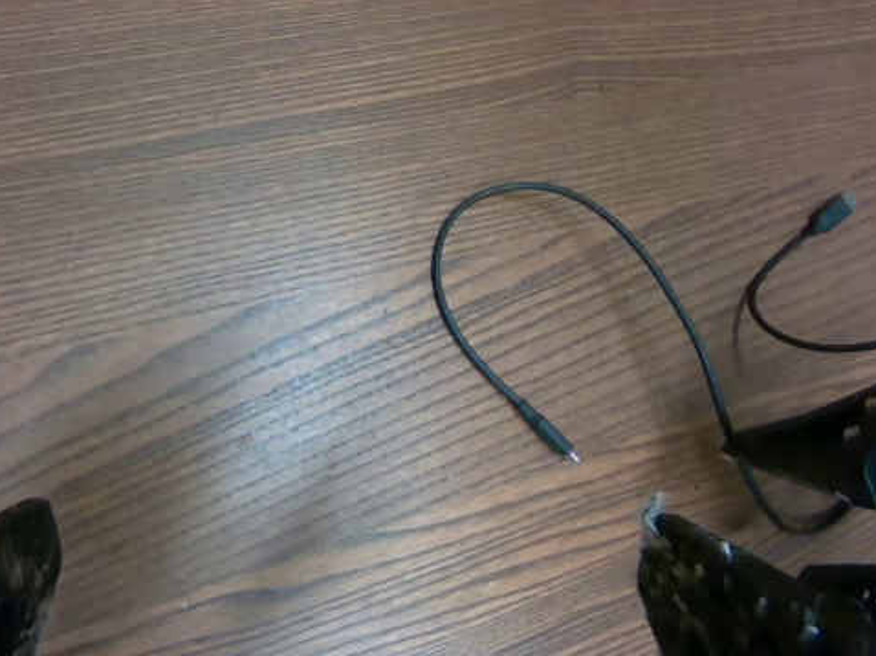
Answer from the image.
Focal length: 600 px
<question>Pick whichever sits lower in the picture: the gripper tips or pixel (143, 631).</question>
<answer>pixel (143, 631)</answer>
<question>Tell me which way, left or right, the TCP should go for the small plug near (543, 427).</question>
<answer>right</answer>
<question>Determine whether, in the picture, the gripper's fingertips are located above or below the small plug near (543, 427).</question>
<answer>below</answer>
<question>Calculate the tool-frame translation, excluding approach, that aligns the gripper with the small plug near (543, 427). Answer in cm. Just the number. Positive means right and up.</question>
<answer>9.6, -11.1</answer>
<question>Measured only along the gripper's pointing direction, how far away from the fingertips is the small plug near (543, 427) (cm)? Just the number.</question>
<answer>18.5</answer>
